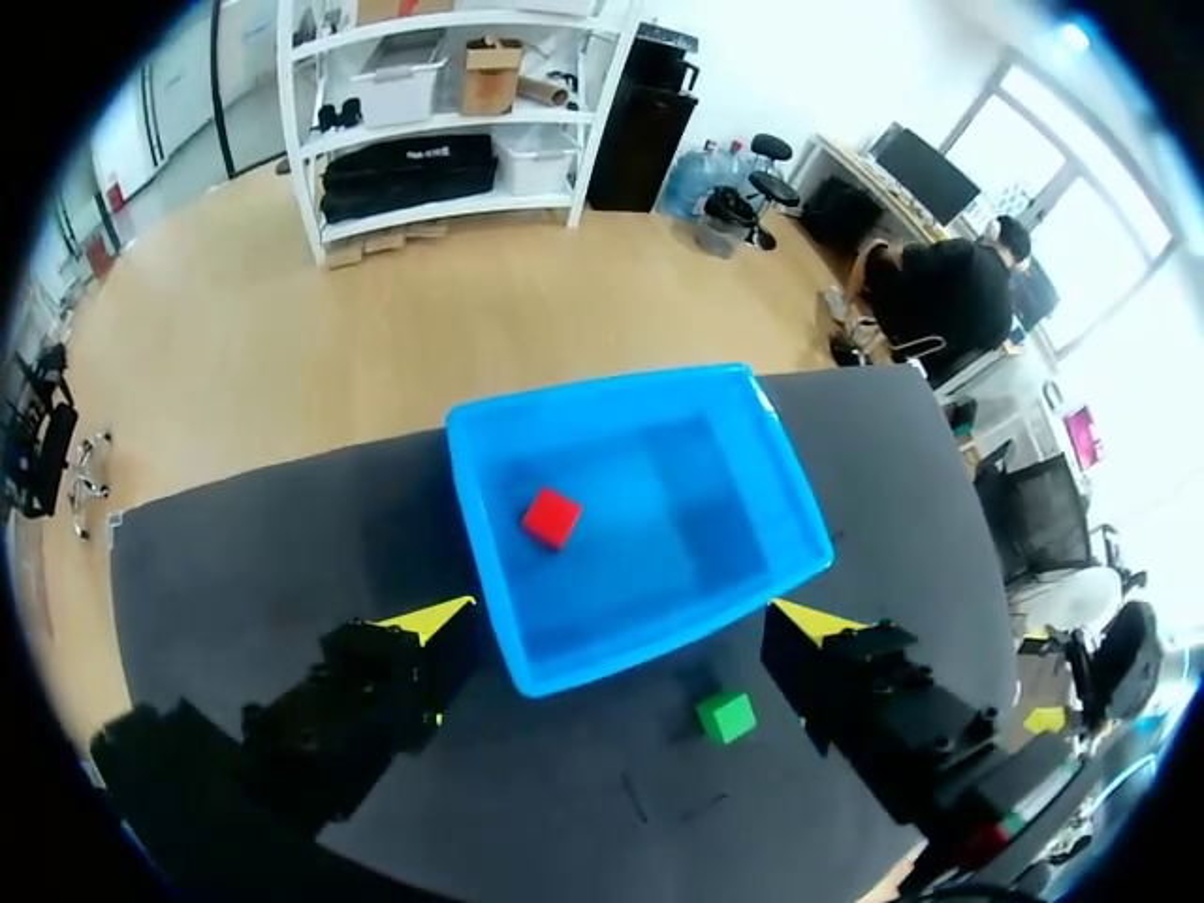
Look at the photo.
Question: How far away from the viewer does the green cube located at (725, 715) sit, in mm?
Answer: It's about 225 mm away.

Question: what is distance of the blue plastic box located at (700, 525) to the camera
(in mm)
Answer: Roughly 307 mm from the viewpoint.

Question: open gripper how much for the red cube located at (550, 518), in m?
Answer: Looks like 0.030 m.

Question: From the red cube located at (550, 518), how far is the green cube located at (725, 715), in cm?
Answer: Around 18.3 cm.

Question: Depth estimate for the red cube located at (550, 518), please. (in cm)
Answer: Close to 24.5 cm.

